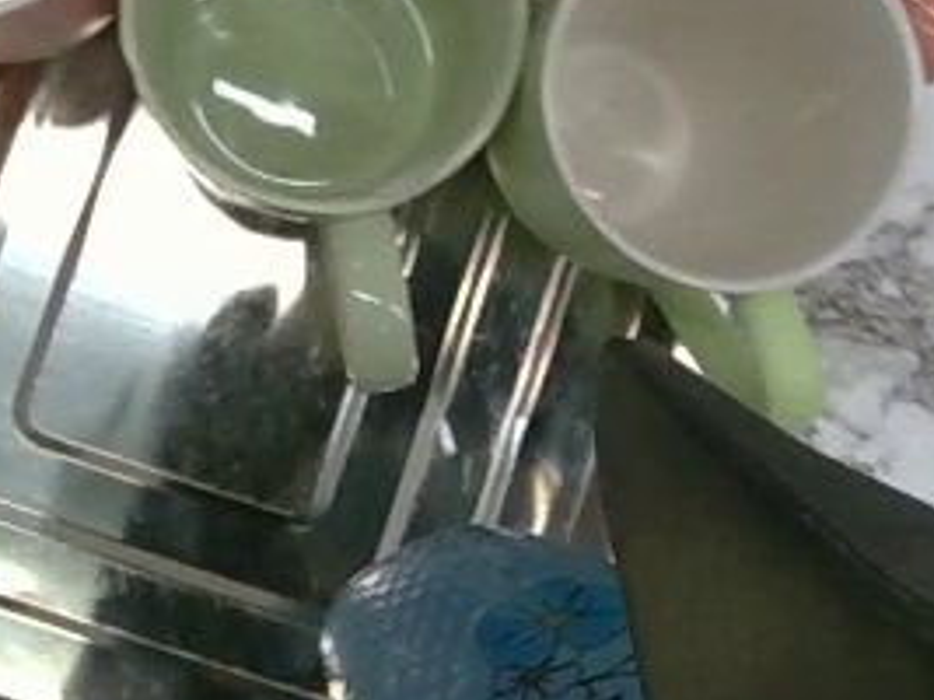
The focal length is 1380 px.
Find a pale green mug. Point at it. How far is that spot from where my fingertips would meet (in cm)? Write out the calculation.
Where the fingertips would meet: at (239, 369), depth: about 14.9 cm
Pale green mug: at (704, 134), depth: about 37.0 cm
Forward = object depth - fingertip depth = 37.0 - 14.9 = 22.1 cm
Right of the fingertips: about 11.6 cm
Down from the fingertips: about -3.5 cm
Distance = sqrt(forward^2 + right^2 + down^2) = sqrt(22.1^2 + 11.6^2 + (-3.5)^2) = 25.2 cm
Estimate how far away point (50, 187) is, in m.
0.377
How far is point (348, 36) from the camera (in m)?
0.377
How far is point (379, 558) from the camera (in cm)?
37.3
